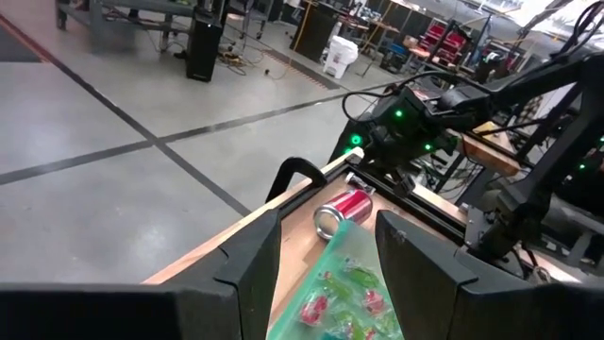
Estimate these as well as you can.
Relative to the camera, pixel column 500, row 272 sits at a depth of 6.5 cm.
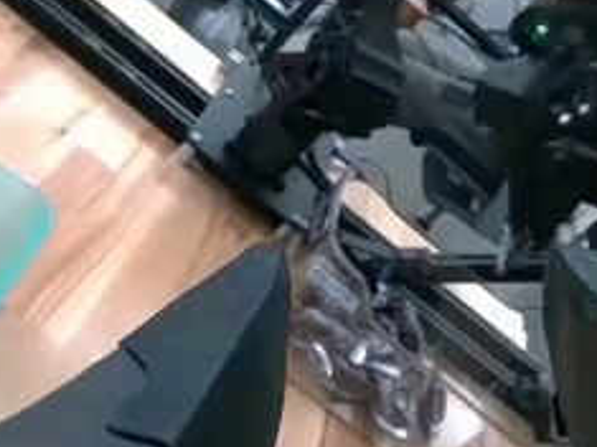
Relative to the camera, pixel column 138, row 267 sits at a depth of 57.0 cm.
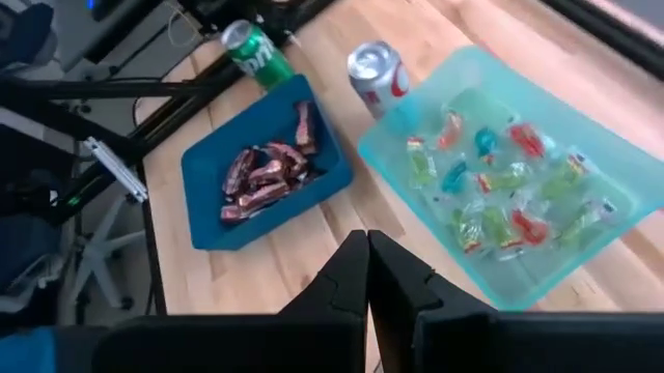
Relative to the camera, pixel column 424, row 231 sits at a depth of 41.6 cm.
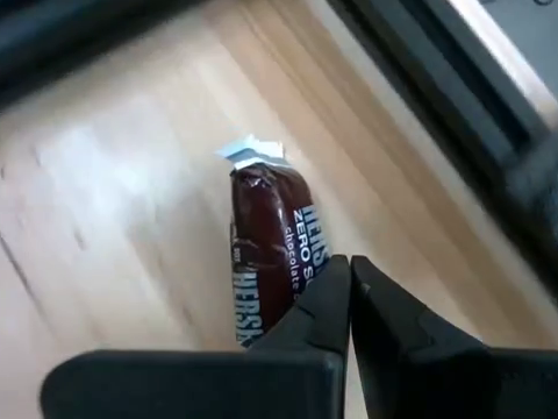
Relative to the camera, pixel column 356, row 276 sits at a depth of 9.0 cm.
